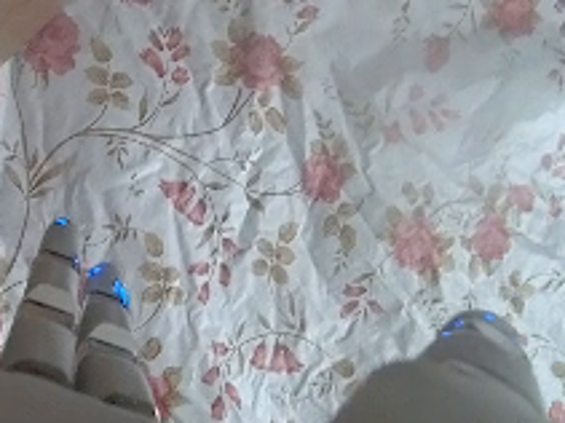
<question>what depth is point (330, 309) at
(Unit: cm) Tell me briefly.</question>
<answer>64.5 cm or so.</answer>
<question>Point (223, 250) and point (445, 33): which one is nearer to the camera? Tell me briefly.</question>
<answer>Point (223, 250), by the look of it.</answer>
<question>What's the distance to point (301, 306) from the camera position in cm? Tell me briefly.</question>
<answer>Roughly 63.2 cm.</answer>
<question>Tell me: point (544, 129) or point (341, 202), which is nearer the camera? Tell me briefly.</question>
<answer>Looks like point (341, 202).</answer>
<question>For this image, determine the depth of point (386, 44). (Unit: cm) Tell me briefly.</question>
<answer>Roughly 69.0 cm.</answer>
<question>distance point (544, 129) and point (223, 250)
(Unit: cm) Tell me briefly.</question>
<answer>My estimate is 39.7 cm.</answer>
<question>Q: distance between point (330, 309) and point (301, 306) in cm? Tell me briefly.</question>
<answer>Close to 3.2 cm.</answer>
